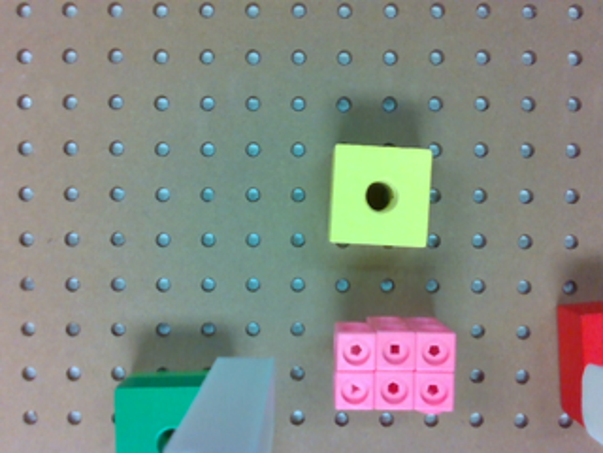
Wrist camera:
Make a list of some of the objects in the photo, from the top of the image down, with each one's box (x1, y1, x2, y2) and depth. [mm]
yellow-green block: [330, 143, 432, 247]; 323 mm
red block: [558, 302, 603, 425]; 301 mm
pink block: [367, 317, 416, 370]; 291 mm
pink block: [407, 319, 456, 372]; 288 mm
pink block: [334, 323, 375, 372]; 286 mm
green block: [115, 370, 207, 453]; 301 mm
pink block: [415, 372, 454, 413]; 294 mm
pink block: [375, 372, 415, 410]; 293 mm
pink block: [334, 372, 375, 410]; 289 mm

